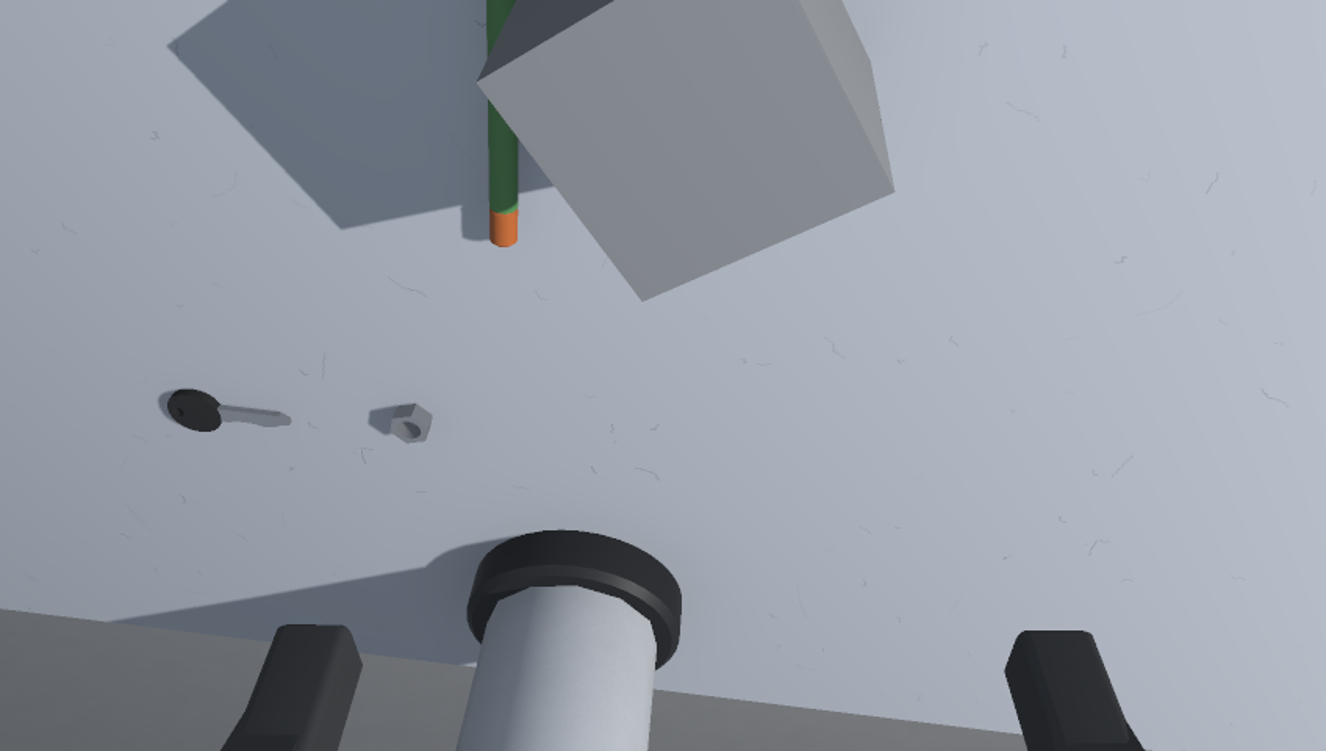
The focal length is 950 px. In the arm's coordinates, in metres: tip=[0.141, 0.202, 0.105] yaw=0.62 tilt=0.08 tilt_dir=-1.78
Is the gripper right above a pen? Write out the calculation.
Pen: pixel (501, 147)
Spot straight below the gripper: (716, 162)
Offset right in the image: about -0.060 m
Offset up in the image: about -0.029 m
Image right, in the arm's axes = (cos(yaw), sin(yaw)) = (cos(0.62), sin(0.62)) = (0.814, 0.581)
Image up, in the arm's axes = (-sin(yaw), cos(yaw)) = (-0.581, 0.814)
Move = offset right * image right + offset up * image up = -0.060 * (0.814, 0.581) + (-0.029) * (-0.581, 0.814) = (-0.032, -0.058) m
New position = tip + move = (0.141, 0.202) + (-0.032, -0.058) = (0.109, 0.144) m
Length of the move = sqrt((-0.032)^2 + (-0.058)^2) = 0.066 m
Lined up (within 0.02 m)? 0.066 >= 0.02, so no
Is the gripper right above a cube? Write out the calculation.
Cube: pixel (691, 124)
Spot straight below the gripper: (716, 162)
Offset right in the image: about -0.006 m
Offset up in the image: about 0.008 m
Image right, in the arm's axes = (cos(yaw), sin(yaw)) = (cos(0.62), sin(0.62)) = (0.814, 0.581)
Image up, in the arm's axes = (-sin(yaw), cos(yaw)) = (-0.581, 0.814)
Move = offset right * image right + offset up * image up = -0.006 * (0.814, 0.581) + 0.008 * (-0.581, 0.814) = (-0.010, 0.003) m
New position = tip + move = (0.141, 0.202) + (-0.010, 0.003) = (0.131, 0.205) m
Length of the move = sqrt((-0.010)^2 + 0.003^2) = 0.010 m
Lined up (within 0.02 m)? 0.010 < 0.02, so yes
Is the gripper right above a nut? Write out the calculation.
Nut: pixel (408, 429)
Spot straight below the gripper: (716, 162)
Offset right in the image: about -0.110 m
Offset up in the image: about -0.146 m
Image right, in the arm's axes = (cos(yaw), sin(yaw)) = (cos(0.62), sin(0.62)) = (0.814, 0.581)
Image up, in the arm's axes = (-sin(yaw), cos(yaw)) = (-0.581, 0.814)
Move = offset right * image right + offset up * image up = -0.110 * (0.814, 0.581) + (-0.146) * (-0.581, 0.814) = (-0.005, -0.183) m
New position = tip + move = (0.141, 0.202) + (-0.005, -0.183) = (0.136, 0.019) m
Length of the move = sqrt((-0.005)^2 + (-0.183)^2) = 0.183 m
Lined up (within 0.02 m)? 0.183 >= 0.02, so no
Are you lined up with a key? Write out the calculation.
Key: pixel (213, 413)
Spot straight below the gripper: (716, 162)
Offset right in the image: about -0.183 m
Offset up in the image: about -0.142 m
Image right, in the arm's axes = (cos(yaw), sin(yaw)) = (cos(0.62), sin(0.62)) = (0.814, 0.581)
Image up, in the arm's axes = (-sin(yaw), cos(yaw)) = (-0.581, 0.814)
Move = offset right * image right + offset up * image up = -0.183 * (0.814, 0.581) + (-0.142) * (-0.581, 0.814) = (-0.066, -0.222) m
New position = tip + move = (0.141, 0.202) + (-0.066, -0.222) = (0.075, -0.020) m
Length of the move = sqrt((-0.066)^2 + (-0.222)^2) = 0.232 m
Lined up (within 0.02 m)? 0.232 >= 0.02, so no
